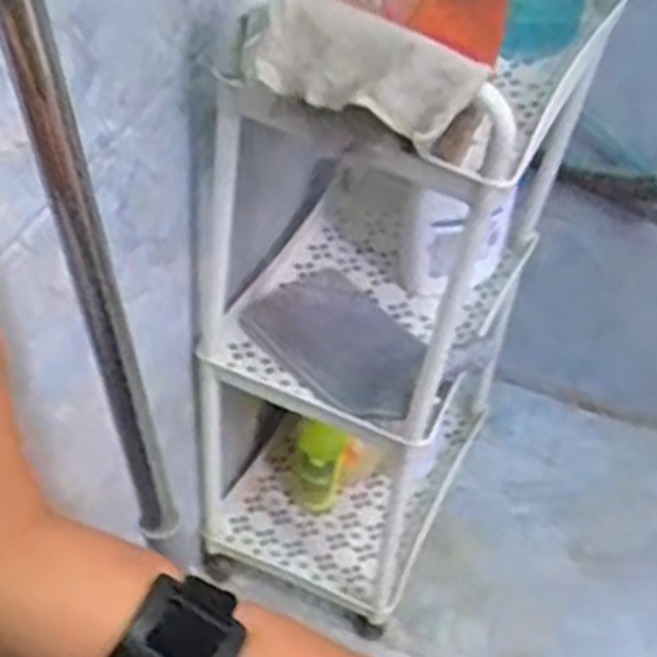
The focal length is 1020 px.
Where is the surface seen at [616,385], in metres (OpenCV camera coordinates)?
(0.350, 0.070, 1.233)

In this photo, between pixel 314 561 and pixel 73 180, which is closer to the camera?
pixel 73 180

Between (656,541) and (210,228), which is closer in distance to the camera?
(210,228)

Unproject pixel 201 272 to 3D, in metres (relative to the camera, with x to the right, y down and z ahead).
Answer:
(-0.100, -0.044, 0.807)

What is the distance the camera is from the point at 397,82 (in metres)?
0.584

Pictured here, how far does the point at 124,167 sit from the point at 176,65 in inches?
3.27

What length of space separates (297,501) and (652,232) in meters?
0.473

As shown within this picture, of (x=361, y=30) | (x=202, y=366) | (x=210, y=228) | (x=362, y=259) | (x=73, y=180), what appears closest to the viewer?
(x=73, y=180)

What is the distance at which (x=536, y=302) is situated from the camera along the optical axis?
3.959ft

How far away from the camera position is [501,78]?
2.585 feet

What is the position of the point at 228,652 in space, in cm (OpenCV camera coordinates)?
(-3.2, 10.5, 32.5)

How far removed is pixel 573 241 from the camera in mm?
1135

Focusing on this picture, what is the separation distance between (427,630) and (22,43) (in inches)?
30.93

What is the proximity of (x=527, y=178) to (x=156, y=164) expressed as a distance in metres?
0.463

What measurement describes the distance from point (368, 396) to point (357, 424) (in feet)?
0.098

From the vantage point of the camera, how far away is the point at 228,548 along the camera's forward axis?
101.9 cm

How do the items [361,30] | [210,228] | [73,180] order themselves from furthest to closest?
1. [210,228]
2. [361,30]
3. [73,180]

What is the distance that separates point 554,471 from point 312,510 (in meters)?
0.303

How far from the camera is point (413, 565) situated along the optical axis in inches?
40.87

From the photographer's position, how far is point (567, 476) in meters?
1.187

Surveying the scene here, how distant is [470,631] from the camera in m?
0.998

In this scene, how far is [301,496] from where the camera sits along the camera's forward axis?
1.102 meters

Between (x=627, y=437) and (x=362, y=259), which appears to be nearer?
(x=362, y=259)
